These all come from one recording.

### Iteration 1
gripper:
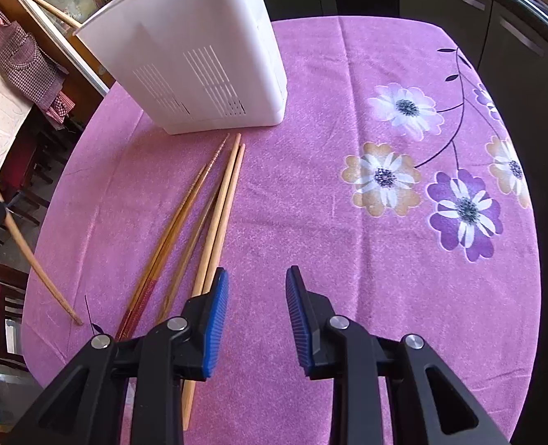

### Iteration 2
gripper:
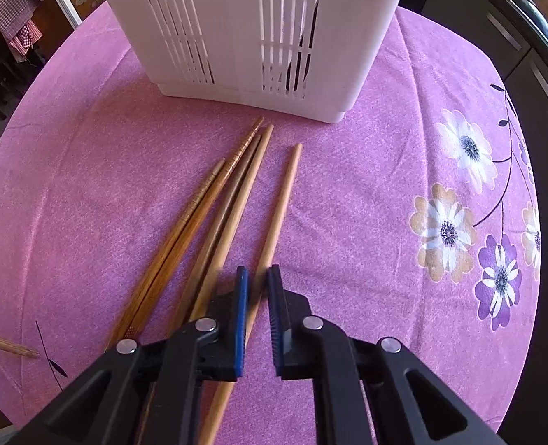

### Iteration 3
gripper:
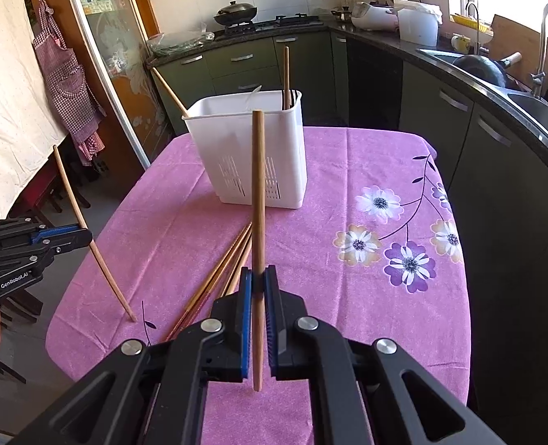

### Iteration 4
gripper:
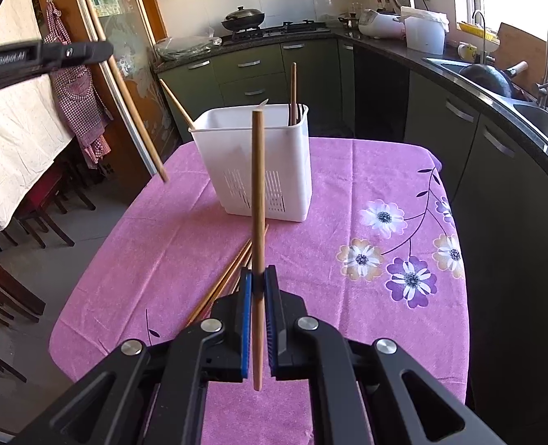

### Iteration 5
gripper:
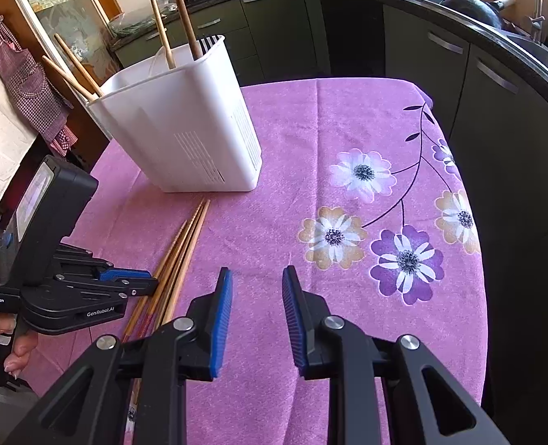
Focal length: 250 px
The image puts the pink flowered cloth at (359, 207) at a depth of 24.0 cm.
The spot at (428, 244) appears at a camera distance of 20.4 cm.
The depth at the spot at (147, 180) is 33.3 cm.
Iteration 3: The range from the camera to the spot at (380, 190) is 36.9 cm.
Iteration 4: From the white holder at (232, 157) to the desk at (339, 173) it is 21.2 cm.
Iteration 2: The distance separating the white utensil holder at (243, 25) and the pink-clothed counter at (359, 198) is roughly 11.1 cm.
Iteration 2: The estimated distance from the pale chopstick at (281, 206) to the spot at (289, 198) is 0.8 cm.
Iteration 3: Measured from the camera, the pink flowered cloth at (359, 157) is 42.9 cm away.
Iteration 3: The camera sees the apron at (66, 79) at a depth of 78.0 cm.
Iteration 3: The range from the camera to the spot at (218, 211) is 38.9 cm.
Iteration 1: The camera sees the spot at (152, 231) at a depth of 20.8 cm.
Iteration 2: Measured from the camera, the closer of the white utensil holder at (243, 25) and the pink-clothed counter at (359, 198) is the white utensil holder.
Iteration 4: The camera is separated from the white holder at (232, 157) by 30.5 cm.
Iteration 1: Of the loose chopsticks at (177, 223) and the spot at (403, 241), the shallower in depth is the spot at (403, 241).
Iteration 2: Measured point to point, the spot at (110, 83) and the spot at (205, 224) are 16.0 cm apart.
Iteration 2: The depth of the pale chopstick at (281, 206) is 13.7 cm.
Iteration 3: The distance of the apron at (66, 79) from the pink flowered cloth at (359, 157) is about 135.6 cm.
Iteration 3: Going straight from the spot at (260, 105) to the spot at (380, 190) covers 21.8 cm.
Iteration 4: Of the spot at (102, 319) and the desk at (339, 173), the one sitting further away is the desk at (339, 173).
